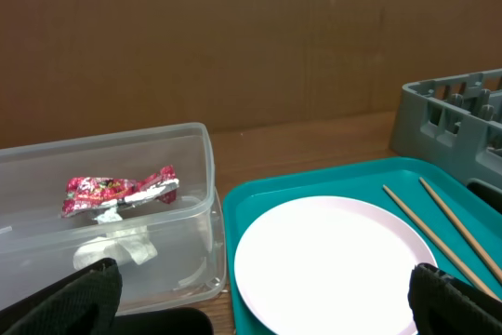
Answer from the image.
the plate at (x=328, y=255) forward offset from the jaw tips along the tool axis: 169 millimeters
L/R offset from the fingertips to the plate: right 63 millimeters
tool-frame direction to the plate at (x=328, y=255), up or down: down
